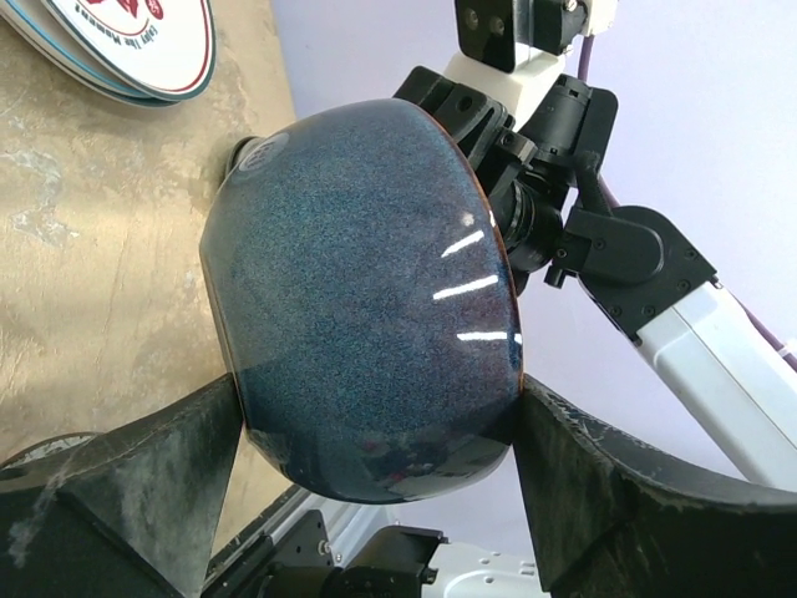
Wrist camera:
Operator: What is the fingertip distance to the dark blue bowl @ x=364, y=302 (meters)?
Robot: Roughly 0.046 meters.
